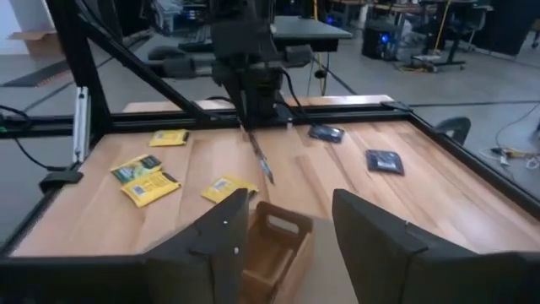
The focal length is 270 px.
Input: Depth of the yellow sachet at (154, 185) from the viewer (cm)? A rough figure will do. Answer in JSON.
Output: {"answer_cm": 45}
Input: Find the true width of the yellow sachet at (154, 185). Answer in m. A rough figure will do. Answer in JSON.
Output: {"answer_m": 0.07}
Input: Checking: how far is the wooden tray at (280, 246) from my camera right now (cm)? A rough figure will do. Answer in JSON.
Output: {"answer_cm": 34}
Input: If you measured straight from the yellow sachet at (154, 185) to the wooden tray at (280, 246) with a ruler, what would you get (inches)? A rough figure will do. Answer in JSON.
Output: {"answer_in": 9}
